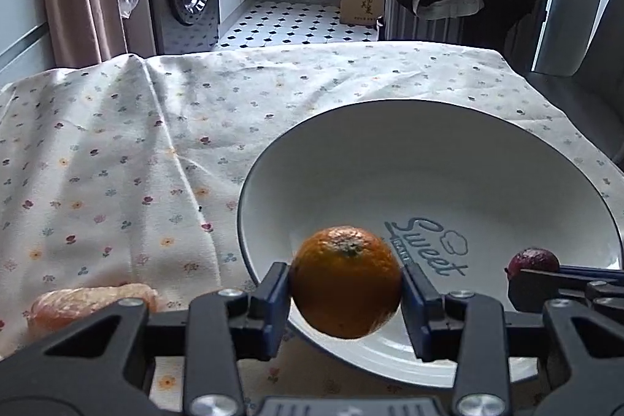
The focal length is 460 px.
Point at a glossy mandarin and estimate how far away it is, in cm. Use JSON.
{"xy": [345, 281], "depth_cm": 13.4}
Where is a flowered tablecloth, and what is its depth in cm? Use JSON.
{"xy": [46, 173], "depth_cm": 27.5}
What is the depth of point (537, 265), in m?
0.19
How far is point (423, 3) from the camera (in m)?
1.12
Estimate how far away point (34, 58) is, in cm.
91.9
